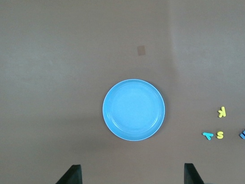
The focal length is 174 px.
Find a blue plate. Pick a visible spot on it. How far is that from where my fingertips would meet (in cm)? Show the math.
Where the fingertips would meet: at (133, 167), depth: about 16.4 cm
Blue plate: at (134, 110), depth: about 56.7 cm
Ahead = object depth - fingertip depth = 56.7 - 16.4 = 40.3 cm
Right of the fingertips: about -2.4 cm
Down from the fingertips: about -3.4 cm
Straight-line distance = sqrt(ahead^2 + right^2 + down^2) = sqrt(40.3^2 + (-2.4)^2 + (-3.4)^2) = 40.5 cm
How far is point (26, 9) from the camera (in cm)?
54.5
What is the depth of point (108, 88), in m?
0.568
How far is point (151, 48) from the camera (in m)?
0.551
